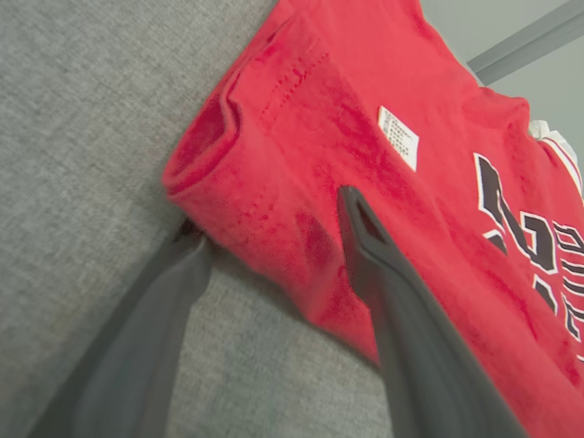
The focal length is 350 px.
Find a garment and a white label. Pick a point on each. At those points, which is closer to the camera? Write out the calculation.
Garment: at (348, 105), depth ≈ 13.5 cm
White label: at (401, 136), depth ≈ 16.2 cm
Comparison: 13.5 < 16.2
Closer to the camera: garment
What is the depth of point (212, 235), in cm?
9.1
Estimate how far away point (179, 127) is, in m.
0.101
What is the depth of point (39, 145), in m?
0.079
